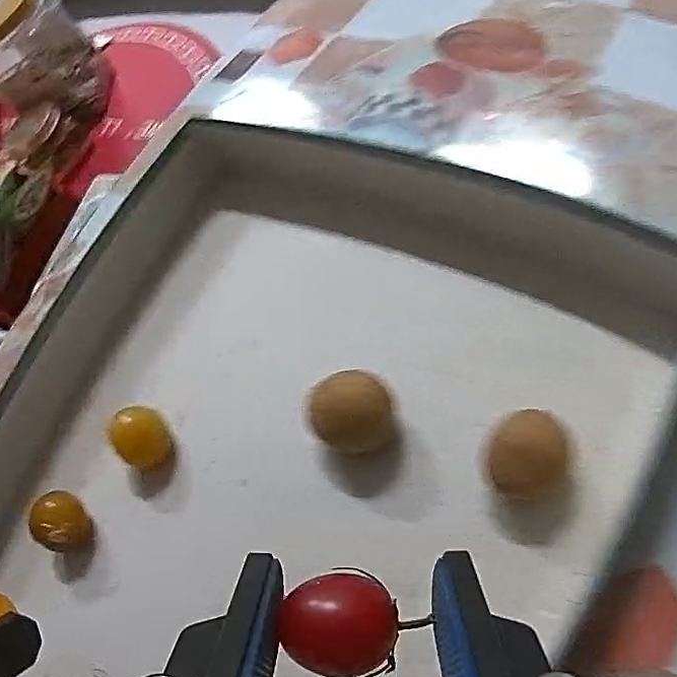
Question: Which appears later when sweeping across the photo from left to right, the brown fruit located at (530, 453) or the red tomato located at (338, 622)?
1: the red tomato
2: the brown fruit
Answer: 2

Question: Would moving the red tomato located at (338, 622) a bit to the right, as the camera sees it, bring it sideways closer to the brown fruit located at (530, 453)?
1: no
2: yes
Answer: 2

